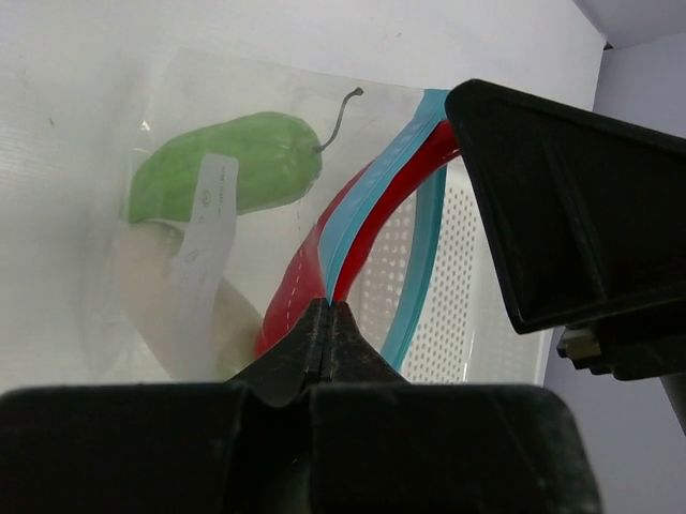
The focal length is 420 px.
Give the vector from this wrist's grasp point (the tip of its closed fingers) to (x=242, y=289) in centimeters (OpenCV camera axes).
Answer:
(-7.6, 0.5, 18.2)

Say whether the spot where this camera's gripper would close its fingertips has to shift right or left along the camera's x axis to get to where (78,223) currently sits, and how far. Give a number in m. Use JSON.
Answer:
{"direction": "left", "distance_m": 0.159}

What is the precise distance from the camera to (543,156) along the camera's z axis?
0.375ft

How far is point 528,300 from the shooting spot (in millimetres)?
122

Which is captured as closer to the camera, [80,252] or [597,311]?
[597,311]

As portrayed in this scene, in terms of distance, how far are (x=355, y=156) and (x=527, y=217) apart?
11.11 inches

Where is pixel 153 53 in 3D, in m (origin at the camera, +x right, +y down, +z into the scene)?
(-0.125, -0.136, 0.269)

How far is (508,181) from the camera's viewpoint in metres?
0.120

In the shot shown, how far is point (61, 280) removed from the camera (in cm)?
25.4

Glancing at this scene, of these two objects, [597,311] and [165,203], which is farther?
[165,203]

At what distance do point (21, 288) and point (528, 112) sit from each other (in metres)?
0.277

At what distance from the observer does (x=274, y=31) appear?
1.047 ft

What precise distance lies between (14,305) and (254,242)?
0.157m

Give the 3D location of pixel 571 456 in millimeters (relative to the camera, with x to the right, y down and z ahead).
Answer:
(17, 15, 31)

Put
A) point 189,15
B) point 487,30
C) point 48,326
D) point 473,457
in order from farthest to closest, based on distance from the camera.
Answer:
point 487,30 > point 189,15 > point 48,326 > point 473,457

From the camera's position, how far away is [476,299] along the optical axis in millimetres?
530

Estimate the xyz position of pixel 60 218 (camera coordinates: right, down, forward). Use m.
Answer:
(-0.172, -0.027, 0.250)

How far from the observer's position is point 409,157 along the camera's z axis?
0.485 ft

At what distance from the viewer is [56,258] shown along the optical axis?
0.824ft

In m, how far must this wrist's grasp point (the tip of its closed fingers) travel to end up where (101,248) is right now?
0.192

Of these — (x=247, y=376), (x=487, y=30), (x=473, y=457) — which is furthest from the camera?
(x=487, y=30)

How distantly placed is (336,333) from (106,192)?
0.735 feet

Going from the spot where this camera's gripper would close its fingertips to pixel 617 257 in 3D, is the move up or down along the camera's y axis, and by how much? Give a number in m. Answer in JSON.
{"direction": "up", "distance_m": 0.018}

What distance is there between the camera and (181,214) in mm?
282

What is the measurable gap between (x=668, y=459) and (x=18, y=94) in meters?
0.848

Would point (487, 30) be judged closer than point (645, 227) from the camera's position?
No

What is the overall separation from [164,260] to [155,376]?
85mm
